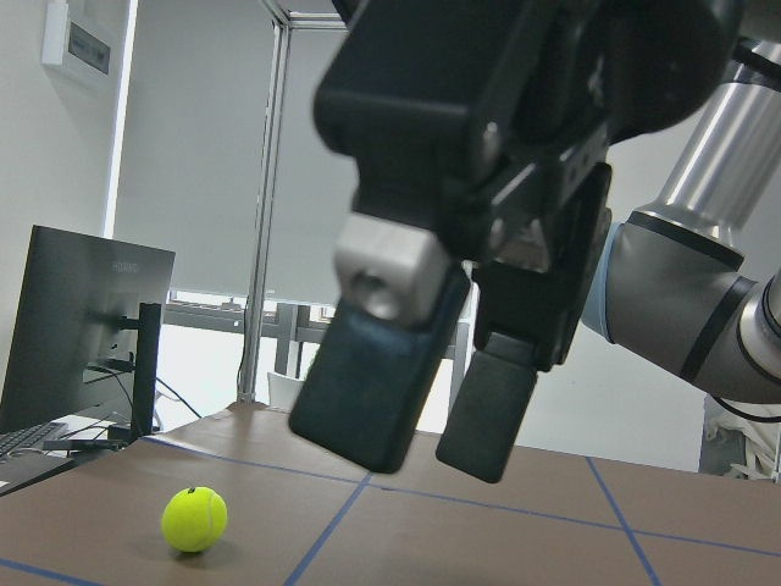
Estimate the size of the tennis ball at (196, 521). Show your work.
Actual span: about 6.6 cm
Endpoints: (172, 497), (215, 540)
Apparent span = sqrt((215 - 172)^2 + (540 - 497)^2) = 61 px
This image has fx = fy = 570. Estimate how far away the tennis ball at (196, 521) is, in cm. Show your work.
Distance from the camera = focal length * actual span / apparent span = 570 * 6.6 / 61 = 61.7 cm
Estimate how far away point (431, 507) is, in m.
0.827
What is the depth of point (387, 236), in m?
0.095
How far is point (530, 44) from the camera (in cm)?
9.5
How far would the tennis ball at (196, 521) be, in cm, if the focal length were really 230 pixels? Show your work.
Distance from the camera = focal length * actual span / apparent span = 230 * 6.6 / 61 = 24.9 cm
